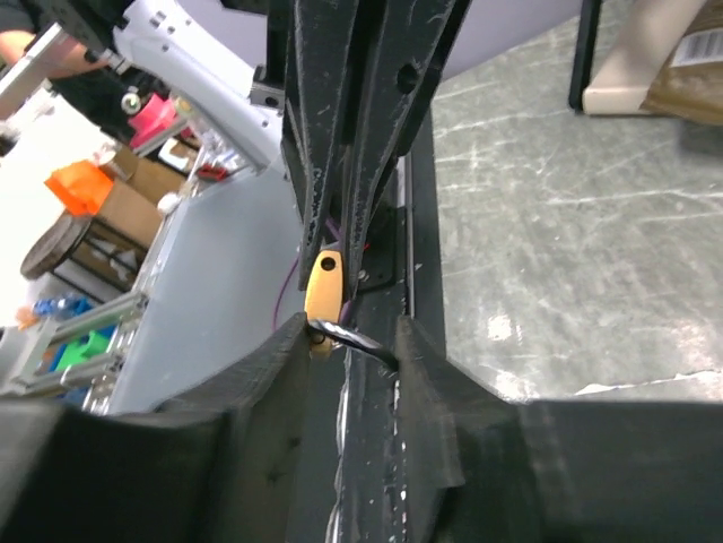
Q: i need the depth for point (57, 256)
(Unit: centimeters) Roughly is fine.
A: 184
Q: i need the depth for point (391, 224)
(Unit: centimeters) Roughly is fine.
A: 55
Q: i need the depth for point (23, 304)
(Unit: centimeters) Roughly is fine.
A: 210
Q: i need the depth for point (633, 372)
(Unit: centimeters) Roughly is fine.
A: 32
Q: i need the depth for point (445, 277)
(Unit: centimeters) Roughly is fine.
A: 46
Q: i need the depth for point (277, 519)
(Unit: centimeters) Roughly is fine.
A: 9
